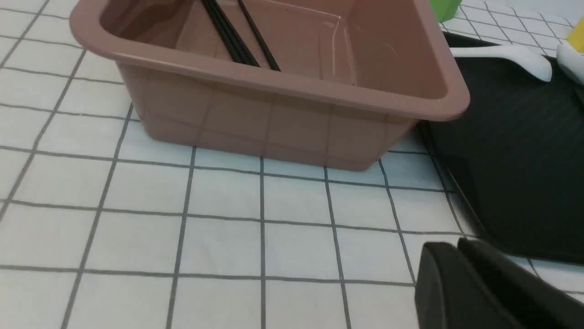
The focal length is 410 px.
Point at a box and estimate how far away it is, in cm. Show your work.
Location: (283, 124)
Endpoints: (126, 85), (466, 85)
Size in the image = 466 - 126 = 340 px
Real size ≈ 20.4 cm
Distance = focal length × real size / size in the image = 410 × 20.4 / 340 = 24.6 cm
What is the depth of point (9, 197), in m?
0.233
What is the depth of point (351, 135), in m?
0.265
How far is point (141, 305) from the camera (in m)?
0.210
